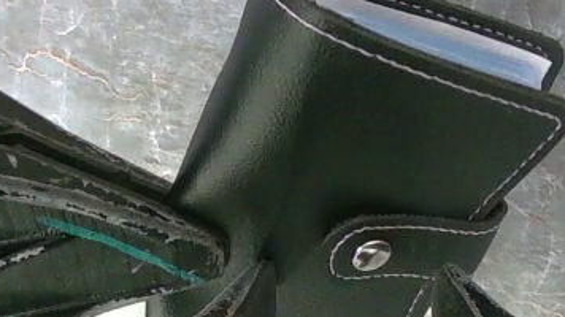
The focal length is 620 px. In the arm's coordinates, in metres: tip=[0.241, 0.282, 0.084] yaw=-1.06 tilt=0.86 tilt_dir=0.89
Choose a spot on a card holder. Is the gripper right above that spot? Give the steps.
Card holder: pixel (375, 118)
Where the gripper would land: (351, 276)
Gap right in the picture ~ 0.014 m
Gap up in the picture ~ 0.037 m
Picture right, in the arm's axes = (cos(yaw), sin(yaw)) = (cos(-1.06), sin(-1.06)) = (0.489, -0.872)
Picture up, in the arm's axes = (-sin(yaw), cos(yaw)) = (0.872, 0.489)
Move = gap right * picture right + gap up * picture up = 0.014 * (0.489, -0.872) + 0.037 * (0.872, 0.489) = (0.039, 0.006) m
Goal = tip + move = (0.241, 0.282) + (0.039, 0.006) = (0.280, 0.288) m
Distance to move = sqrt(0.039**2 + 0.006**2) = 0.039 m
Lined up (within 0.02 m)? 0.039 >= 0.02, so no
